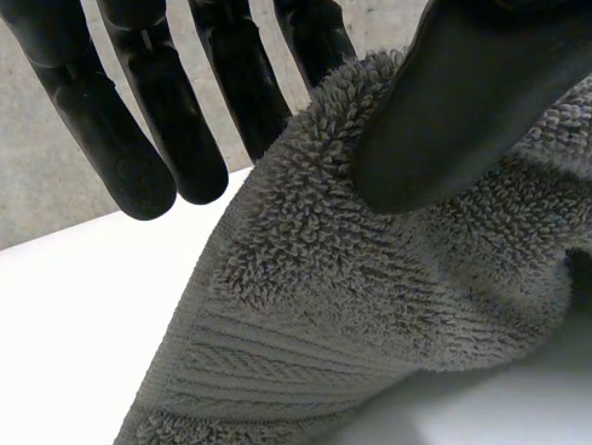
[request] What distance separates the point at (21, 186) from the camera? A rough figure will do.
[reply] 64 centimetres.
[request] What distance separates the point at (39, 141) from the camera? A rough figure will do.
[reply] 63 centimetres.
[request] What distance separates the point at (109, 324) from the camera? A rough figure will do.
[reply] 32 centimetres.
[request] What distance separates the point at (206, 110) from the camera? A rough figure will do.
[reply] 68 centimetres.
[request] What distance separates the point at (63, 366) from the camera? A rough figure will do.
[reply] 28 centimetres.
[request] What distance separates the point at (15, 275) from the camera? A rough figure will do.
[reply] 50 centimetres.
